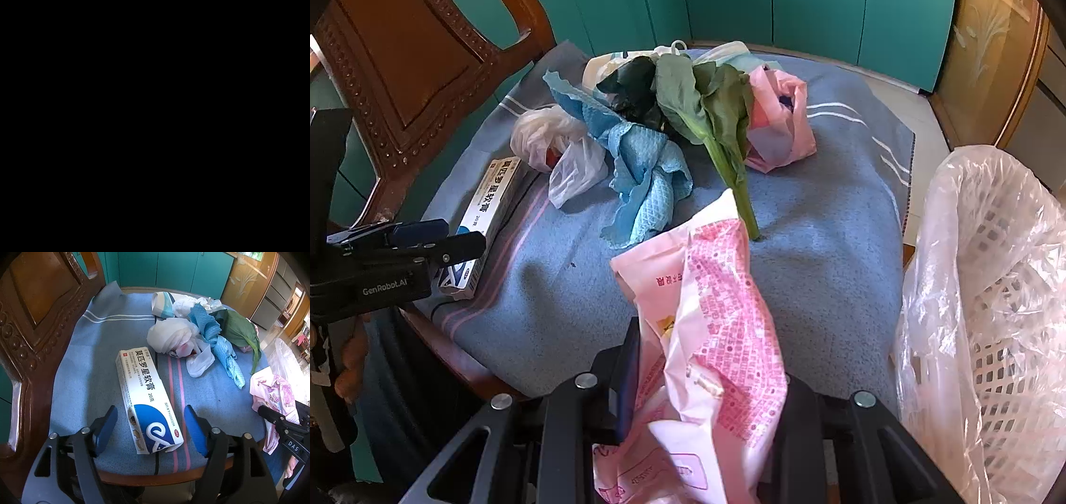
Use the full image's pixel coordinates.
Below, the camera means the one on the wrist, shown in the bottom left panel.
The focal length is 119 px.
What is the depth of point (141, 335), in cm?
20.5
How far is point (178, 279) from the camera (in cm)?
100.5
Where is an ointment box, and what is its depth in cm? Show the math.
Pixel: (147, 401)
Edges: (124, 406), (167, 394)
Span in the image = sqrt((167 - 124)^2 + (406 - 394)^2) = 45 px
Actual span ≈ 5.4 cm
Depth = focal length * actual span / span in the image = 119 * 5.4 / 45 = 14.3 cm
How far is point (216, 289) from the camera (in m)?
1.008
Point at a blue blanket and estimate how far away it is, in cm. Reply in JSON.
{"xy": [87, 372], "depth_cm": 16.8}
